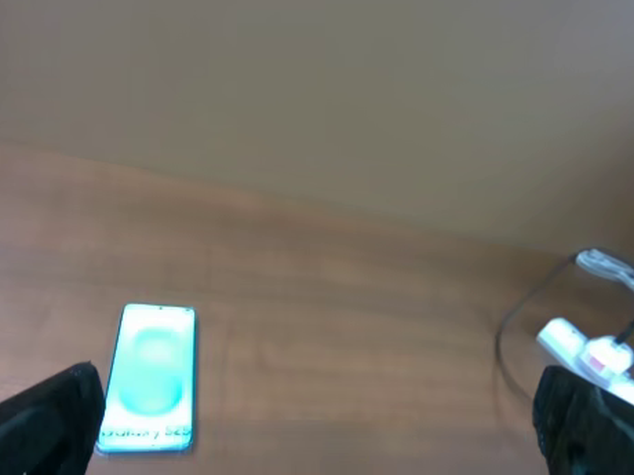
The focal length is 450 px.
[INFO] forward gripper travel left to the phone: 7in
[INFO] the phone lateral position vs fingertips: left: 5in
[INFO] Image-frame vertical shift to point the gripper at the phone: down
